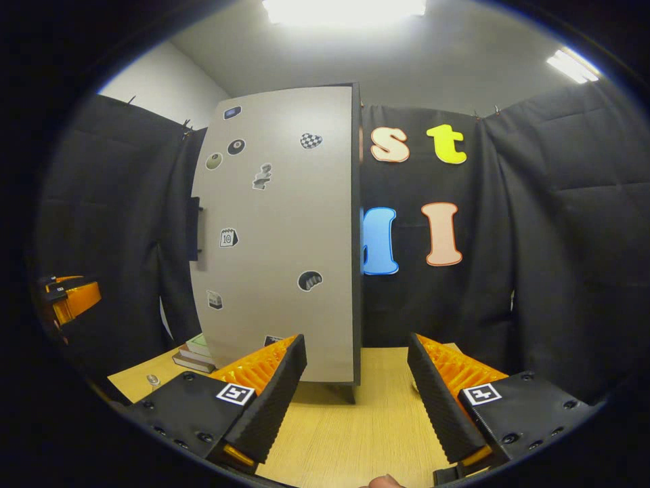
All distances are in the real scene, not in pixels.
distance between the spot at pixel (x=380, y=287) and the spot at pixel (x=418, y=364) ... 679mm
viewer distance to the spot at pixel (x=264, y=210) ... 314mm
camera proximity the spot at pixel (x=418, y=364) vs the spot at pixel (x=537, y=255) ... the spot at pixel (x=418, y=364)
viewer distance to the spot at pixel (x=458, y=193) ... 703mm
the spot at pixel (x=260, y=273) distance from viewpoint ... 317mm
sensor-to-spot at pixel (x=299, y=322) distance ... 309mm
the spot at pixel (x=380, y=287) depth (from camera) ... 760mm
